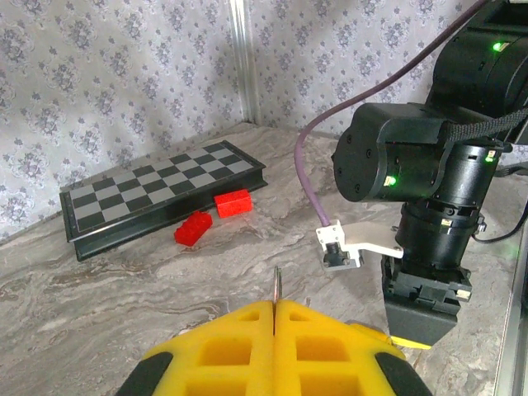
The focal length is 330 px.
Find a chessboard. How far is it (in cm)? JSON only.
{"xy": [109, 212], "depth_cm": 53.9}
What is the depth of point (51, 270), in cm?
49.2
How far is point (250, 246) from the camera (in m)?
0.50
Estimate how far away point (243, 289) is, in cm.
42.7
